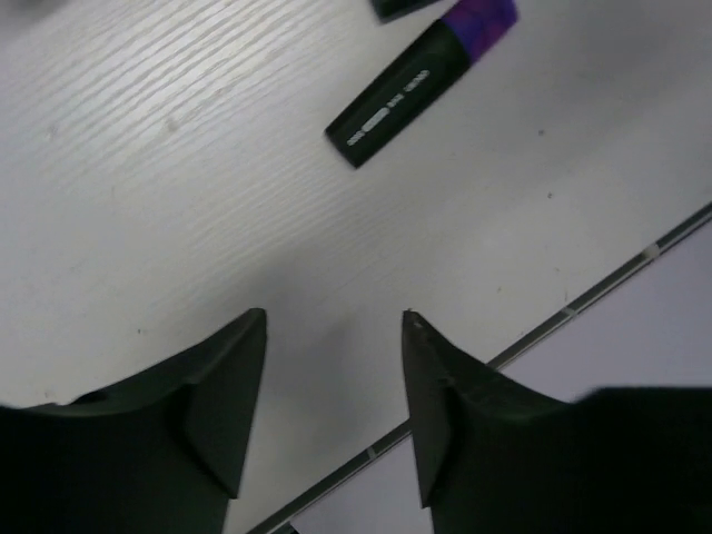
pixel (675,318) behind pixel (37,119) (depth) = 10 cm.
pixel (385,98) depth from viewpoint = 20 cm.
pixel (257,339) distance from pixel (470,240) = 14 cm.
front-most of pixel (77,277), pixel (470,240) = Pixel (77,277).
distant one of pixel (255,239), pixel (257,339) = Pixel (255,239).
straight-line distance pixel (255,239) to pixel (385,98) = 9 cm.
